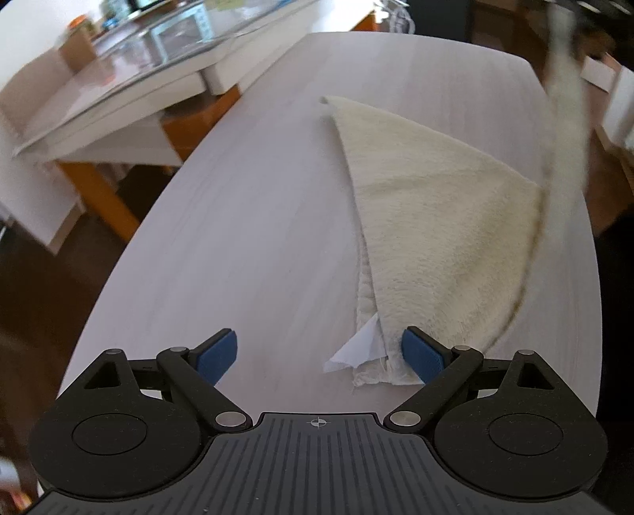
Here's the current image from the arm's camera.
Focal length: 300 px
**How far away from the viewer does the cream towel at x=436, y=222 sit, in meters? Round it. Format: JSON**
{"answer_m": 0.19}

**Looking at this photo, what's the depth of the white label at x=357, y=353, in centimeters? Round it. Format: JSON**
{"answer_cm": 16}

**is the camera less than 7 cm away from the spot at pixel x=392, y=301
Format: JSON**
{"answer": false}

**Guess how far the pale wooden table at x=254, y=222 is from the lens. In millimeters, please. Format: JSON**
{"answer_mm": 221}

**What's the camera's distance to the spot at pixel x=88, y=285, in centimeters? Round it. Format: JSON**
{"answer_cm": 108}

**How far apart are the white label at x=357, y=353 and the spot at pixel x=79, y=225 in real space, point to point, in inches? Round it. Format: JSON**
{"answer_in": 72}

